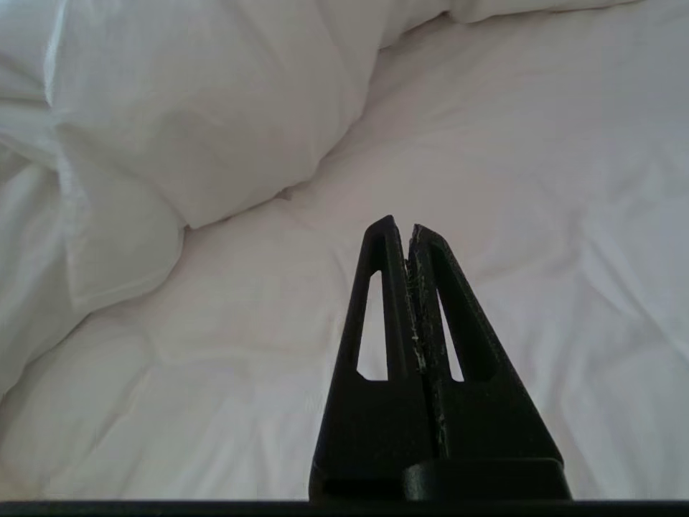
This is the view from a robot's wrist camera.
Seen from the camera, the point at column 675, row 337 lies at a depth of 317 millimetres.
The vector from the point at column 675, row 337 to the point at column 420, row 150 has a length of 277 millimetres.
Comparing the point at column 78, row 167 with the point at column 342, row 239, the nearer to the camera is the point at column 78, row 167.
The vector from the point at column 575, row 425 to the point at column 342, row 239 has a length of 244 millimetres.
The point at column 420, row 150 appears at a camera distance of 469 millimetres.
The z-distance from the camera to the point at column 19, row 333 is 391 millimetres.
